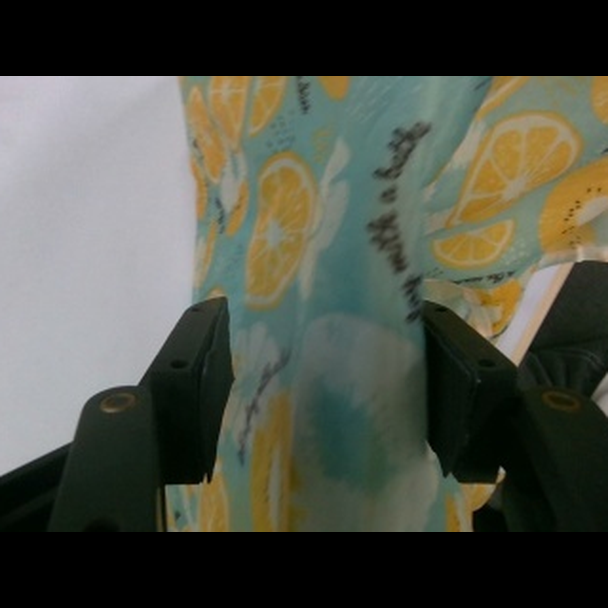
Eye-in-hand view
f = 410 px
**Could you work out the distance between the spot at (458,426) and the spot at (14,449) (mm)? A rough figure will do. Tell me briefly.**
~334 mm

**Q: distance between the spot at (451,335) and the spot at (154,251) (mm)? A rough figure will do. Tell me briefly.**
Estimated: 275 mm.

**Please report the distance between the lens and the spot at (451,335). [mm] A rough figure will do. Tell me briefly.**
84 mm from the camera.

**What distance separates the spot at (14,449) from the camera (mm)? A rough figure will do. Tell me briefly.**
About 288 mm.

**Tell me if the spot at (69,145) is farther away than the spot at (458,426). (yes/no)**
yes

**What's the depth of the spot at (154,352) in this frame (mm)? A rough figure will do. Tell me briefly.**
Roughly 311 mm.

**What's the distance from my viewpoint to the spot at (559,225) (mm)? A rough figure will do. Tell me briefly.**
Depth: 174 mm.

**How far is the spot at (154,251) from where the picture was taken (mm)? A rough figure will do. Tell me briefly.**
That's 313 mm.

